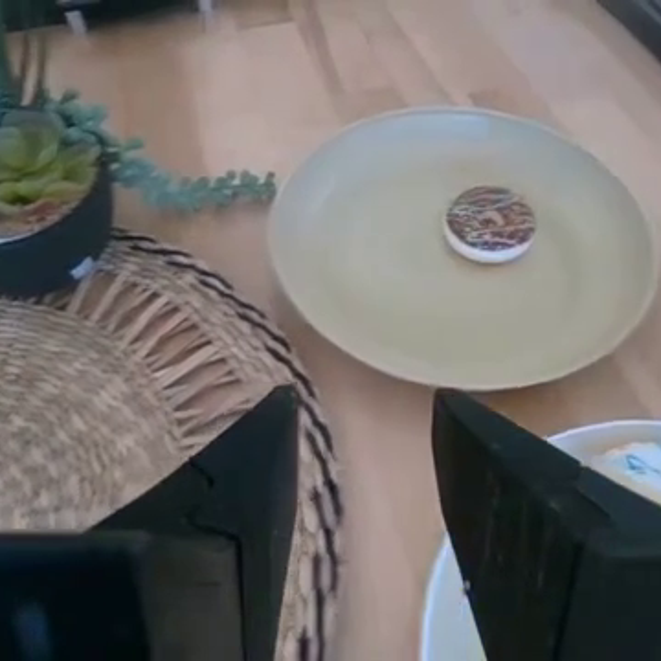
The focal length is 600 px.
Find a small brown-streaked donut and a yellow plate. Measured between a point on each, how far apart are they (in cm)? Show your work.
Small brown-streaked donut: at (491, 223), depth ≈ 32.1 cm
Yellow plate: at (349, 276), depth ≈ 31.9 cm
Offset in the image plane ≈ 8.2 cm
Depth offset = 32.1 - 31.9 = 0.2 cm
Total distance = √(offset in the image plane² + depth offset²) = √(8.2² + 0.2²) = 8.2 cm
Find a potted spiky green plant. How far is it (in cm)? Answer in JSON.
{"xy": [0, 184], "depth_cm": 26.0}
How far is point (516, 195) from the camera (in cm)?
32.8
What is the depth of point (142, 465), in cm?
26.5
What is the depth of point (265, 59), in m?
0.452
